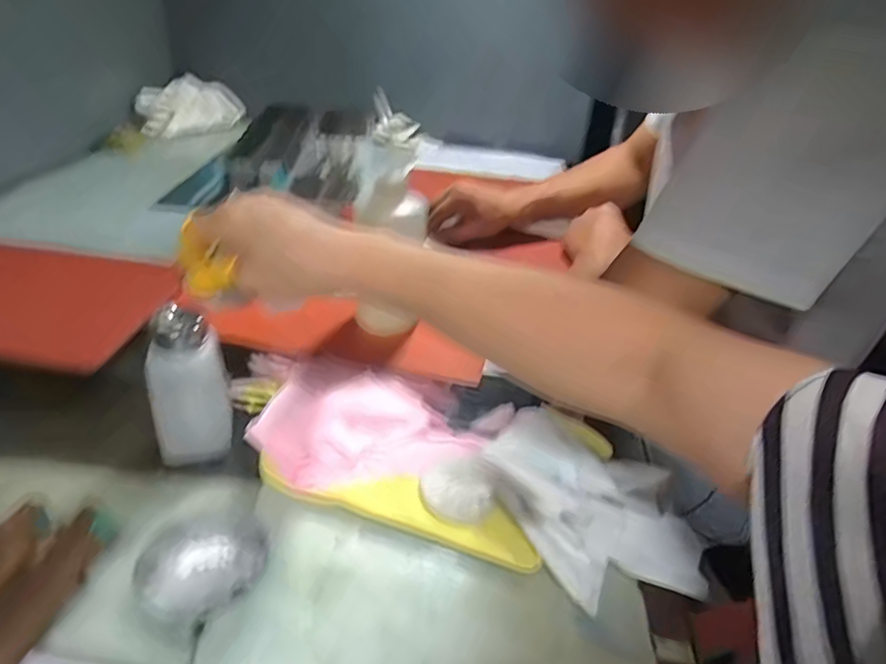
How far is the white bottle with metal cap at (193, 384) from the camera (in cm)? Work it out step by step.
Endpoints: (173, 302), (201, 463)
Physical size ≈ 13.2 cm
Size in the image = √((201 − 173)² + (463 − 302)²) = 163 px
Focal length ≈ 560 px
Distance = focal length × physical size / size in the image = 560 × 13.2 / 163 = 45.3 cm
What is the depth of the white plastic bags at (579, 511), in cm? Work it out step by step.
Endpoints: (541, 407), (677, 592)
Physical size ≈ 17.7 cm
Size in the image = √((677 − 541)² + (592 − 407)²) = 230 px
Distance = focal length × physical size / size in the image = 560 × 17.7 / 230 = 43.1 cm
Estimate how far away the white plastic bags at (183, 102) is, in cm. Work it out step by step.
Endpoints: (136, 113), (236, 95)
Physical size ≈ 21.1 cm
Size in the image = √((236 − 136)² + (113 − 95)²) = 102 px
Distance = focal length × physical size / size in the image = 560 × 21.1 / 102 = 115.8 cm
